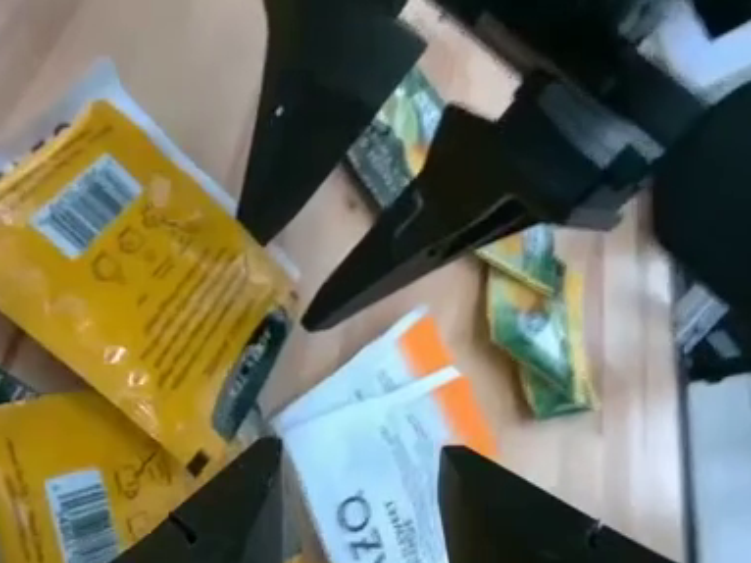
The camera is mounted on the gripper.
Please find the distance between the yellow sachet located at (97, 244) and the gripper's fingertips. Approx. 8.0cm.
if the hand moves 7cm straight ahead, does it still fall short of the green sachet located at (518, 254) Yep.
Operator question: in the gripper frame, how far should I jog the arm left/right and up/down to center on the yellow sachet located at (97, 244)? 5.8cm left, 3.1cm up.
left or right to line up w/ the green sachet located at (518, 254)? Right.
